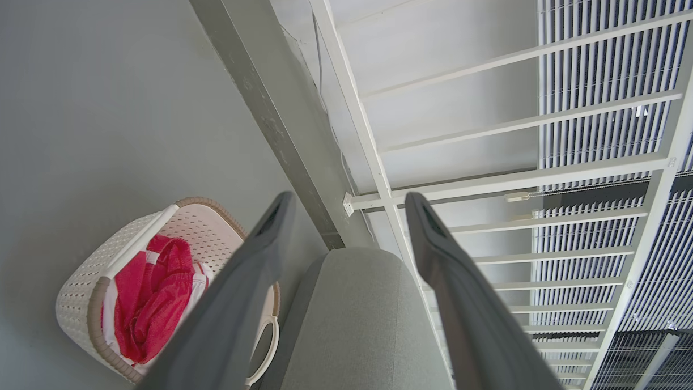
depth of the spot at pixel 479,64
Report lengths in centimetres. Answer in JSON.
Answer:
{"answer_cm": 67.8}
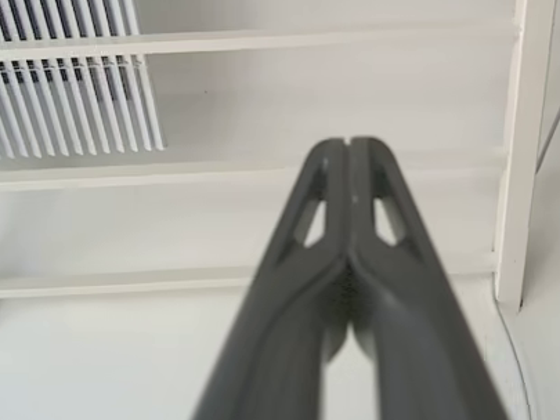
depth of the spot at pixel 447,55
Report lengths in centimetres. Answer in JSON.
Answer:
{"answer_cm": 104.9}
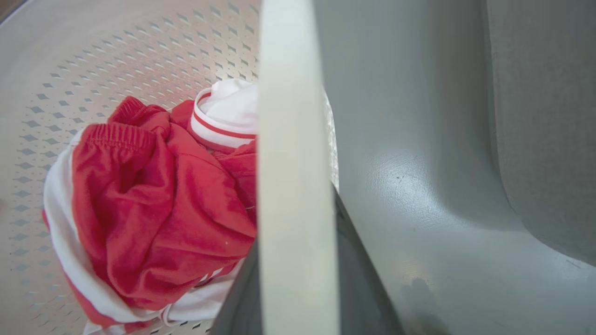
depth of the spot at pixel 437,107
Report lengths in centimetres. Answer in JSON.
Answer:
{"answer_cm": 30.0}
